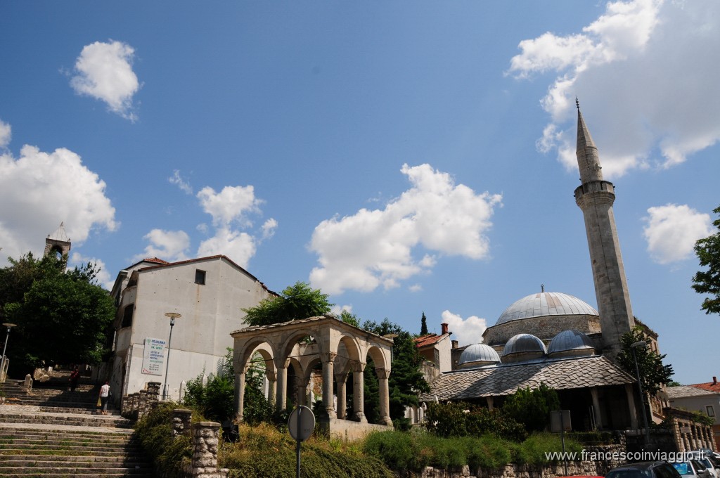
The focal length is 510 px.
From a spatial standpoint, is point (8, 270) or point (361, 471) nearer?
point (361, 471)

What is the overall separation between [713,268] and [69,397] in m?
26.8

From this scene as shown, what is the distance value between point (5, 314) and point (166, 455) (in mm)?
23290

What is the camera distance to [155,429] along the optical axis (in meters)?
13.6

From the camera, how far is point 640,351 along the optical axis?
29.3 metres

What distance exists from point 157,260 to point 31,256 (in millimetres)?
8758

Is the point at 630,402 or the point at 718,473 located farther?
the point at 630,402

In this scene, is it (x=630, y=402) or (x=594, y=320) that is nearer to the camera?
(x=630, y=402)

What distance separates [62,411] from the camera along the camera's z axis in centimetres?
1808

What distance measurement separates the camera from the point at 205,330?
26.4m

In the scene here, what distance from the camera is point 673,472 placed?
1083 cm

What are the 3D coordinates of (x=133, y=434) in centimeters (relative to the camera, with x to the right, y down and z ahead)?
(-642, 555, 1455)

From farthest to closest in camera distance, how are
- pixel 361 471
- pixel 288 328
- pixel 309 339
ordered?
pixel 309 339, pixel 288 328, pixel 361 471

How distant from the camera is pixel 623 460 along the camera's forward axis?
23234 mm

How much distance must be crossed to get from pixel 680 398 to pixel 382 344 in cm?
5441

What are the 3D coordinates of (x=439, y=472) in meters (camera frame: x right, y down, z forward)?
(2.27, 6.66, 14.59)

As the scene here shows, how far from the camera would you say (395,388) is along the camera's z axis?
23578 mm

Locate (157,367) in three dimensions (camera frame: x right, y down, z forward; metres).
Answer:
(-9.57, 6.11, 24.23)

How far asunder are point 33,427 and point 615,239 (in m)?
33.7

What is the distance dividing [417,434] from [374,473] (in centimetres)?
444

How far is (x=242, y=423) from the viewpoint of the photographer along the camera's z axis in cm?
1502

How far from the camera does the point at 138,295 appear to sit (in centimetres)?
2470

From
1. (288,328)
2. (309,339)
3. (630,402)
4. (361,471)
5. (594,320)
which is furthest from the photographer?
(594,320)
